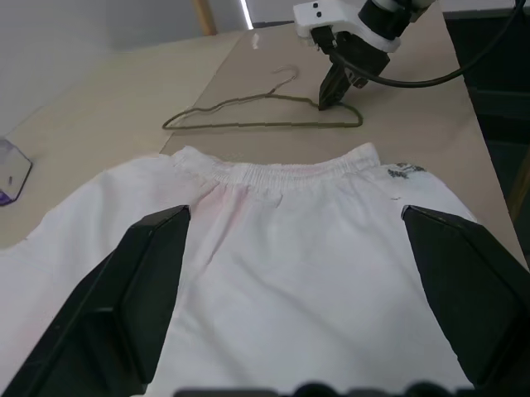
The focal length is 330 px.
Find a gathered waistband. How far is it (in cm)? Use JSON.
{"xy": [282, 177], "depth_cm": 33.0}
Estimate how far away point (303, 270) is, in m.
0.253
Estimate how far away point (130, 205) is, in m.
0.332
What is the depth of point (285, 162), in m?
0.360
